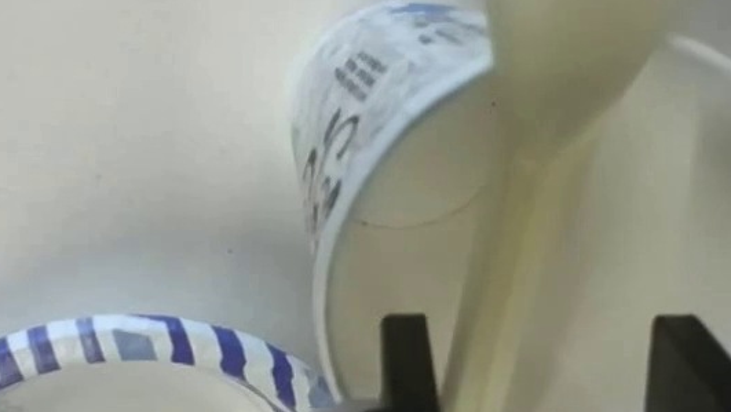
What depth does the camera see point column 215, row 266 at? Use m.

0.281m

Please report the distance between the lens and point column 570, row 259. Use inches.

6.9in

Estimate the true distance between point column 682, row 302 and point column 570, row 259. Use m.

0.027m

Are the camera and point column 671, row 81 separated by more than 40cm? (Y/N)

N

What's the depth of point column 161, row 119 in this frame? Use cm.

26.3cm

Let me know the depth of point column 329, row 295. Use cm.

16.2cm

